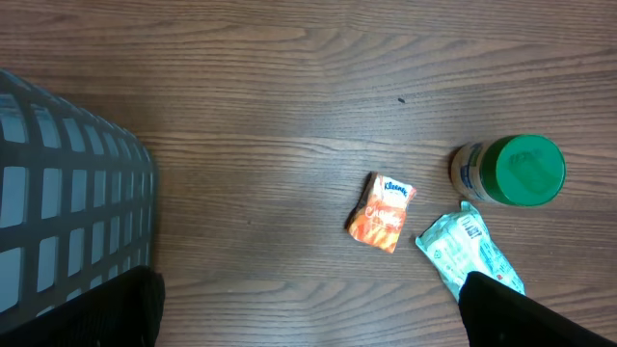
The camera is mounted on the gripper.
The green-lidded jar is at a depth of twenty-eight centimetres.
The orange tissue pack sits twenty-four centimetres from the gripper's fingertips.
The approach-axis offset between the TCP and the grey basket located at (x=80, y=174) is ten centimetres.
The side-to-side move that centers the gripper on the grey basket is fourteen centimetres left.
